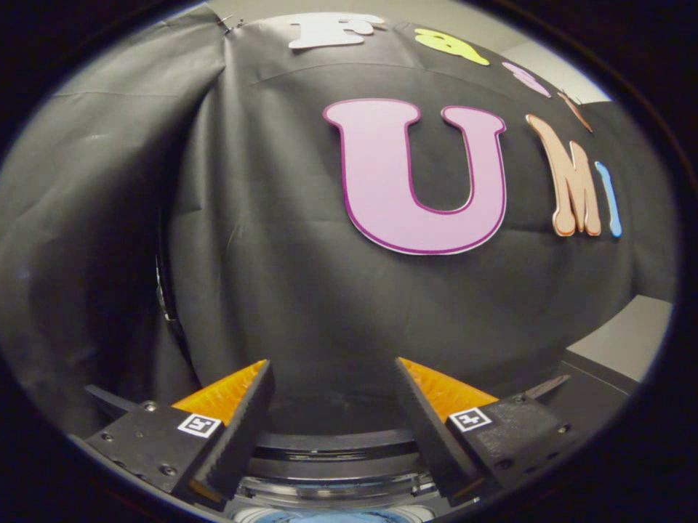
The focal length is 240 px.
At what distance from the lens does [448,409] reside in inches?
3.09

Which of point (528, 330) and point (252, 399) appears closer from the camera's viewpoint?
point (252, 399)

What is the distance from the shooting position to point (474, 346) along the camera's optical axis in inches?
12.32

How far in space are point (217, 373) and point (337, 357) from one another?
0.667ft

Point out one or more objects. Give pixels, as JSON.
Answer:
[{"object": "grey worktop", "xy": [628, 338]}, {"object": "black cloth wall", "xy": [272, 239]}]

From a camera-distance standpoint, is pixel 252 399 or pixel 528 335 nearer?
pixel 252 399

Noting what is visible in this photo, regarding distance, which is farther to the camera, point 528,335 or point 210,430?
point 528,335

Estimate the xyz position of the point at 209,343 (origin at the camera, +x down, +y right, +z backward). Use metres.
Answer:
(0.146, -0.217, -0.304)

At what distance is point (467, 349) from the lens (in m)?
0.313

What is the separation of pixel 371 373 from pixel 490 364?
8.16 inches

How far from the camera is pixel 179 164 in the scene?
0.921ft

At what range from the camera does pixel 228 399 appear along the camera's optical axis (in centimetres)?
8.4

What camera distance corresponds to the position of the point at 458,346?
312mm

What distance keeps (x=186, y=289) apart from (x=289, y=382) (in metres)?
0.229

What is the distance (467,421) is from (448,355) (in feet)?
0.949

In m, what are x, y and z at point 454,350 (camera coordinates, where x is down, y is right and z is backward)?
(0.152, 0.161, -0.312)

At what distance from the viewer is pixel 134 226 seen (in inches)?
8.35

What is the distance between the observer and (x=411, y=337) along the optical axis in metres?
0.311
